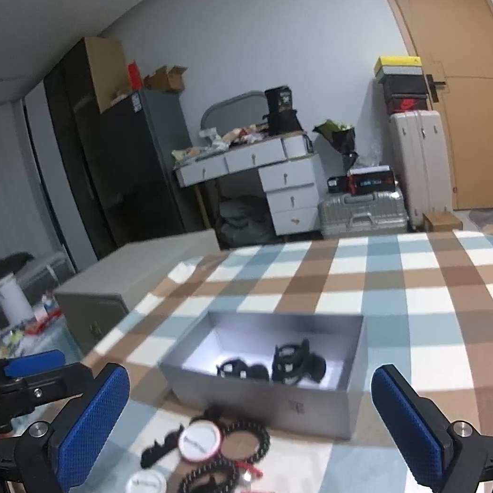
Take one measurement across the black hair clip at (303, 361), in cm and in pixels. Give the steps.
Real size ≈ 5.0 cm
Edge pixels: (272, 363), (325, 360)
Size in pixels = √((325 − 272)² + (363 − 360)²) = 53 px
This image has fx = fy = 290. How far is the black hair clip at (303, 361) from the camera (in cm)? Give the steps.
Distance = focal length × real size / size in pixels = 290 × 5.0 / 53 = 27.4 cm
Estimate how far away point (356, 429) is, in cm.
21.3
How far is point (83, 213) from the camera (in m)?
2.562
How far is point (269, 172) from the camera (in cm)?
173.0
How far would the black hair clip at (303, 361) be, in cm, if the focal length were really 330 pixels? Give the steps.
Distance = focal length × real size / size in pixels = 330 × 5.0 / 53 = 31.1 cm
